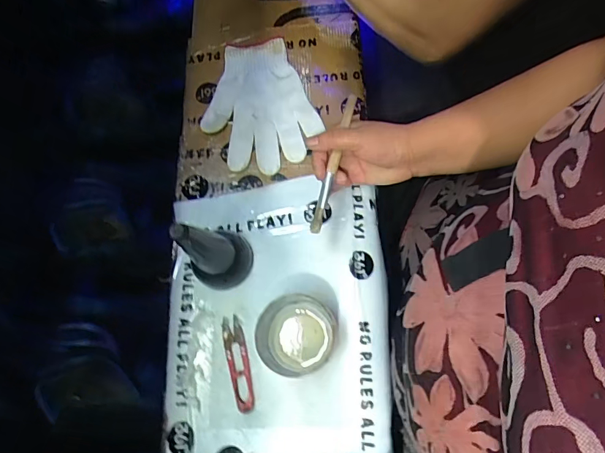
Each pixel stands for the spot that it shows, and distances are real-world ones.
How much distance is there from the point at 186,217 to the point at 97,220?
0.116 m

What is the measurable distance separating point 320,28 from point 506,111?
0.309m

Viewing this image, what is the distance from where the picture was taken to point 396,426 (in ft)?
1.570

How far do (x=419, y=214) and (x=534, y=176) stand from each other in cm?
36.1

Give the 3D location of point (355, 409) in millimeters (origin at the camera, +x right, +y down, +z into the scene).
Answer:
(58, 196, 440)

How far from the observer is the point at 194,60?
611 millimetres

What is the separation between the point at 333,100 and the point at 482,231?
305mm

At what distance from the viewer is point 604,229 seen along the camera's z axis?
197 millimetres

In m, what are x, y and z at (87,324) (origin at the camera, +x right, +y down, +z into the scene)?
(-0.261, 0.120, 0.523)

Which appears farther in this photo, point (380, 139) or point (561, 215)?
point (380, 139)

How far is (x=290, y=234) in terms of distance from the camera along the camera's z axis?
1.668 feet

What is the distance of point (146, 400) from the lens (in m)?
0.498

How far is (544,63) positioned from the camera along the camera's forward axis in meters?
0.401

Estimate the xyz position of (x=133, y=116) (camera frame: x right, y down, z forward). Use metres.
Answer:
(-0.252, -0.165, 0.636)

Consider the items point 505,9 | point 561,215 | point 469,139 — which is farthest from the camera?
point 505,9

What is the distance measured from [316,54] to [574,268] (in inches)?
18.73

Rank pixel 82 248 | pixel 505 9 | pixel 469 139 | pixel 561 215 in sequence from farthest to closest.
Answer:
pixel 82 248 > pixel 505 9 > pixel 469 139 > pixel 561 215

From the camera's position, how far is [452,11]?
0.475 m

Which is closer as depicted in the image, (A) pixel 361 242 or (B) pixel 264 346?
(B) pixel 264 346

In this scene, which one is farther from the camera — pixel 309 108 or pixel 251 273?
pixel 309 108

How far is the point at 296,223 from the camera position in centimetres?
51.1

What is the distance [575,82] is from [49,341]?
2.058ft

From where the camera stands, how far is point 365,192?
51.0cm
